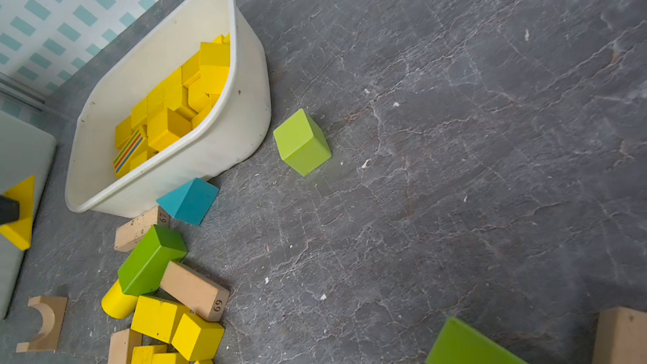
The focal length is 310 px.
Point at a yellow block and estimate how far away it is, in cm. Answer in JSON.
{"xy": [197, 337], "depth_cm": 23.2}
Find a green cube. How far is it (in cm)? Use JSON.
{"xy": [300, 139], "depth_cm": 22.6}
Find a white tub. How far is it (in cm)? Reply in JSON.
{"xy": [227, 136], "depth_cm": 25.4}
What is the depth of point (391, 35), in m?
0.248
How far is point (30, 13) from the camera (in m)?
0.573
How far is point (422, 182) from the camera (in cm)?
20.2
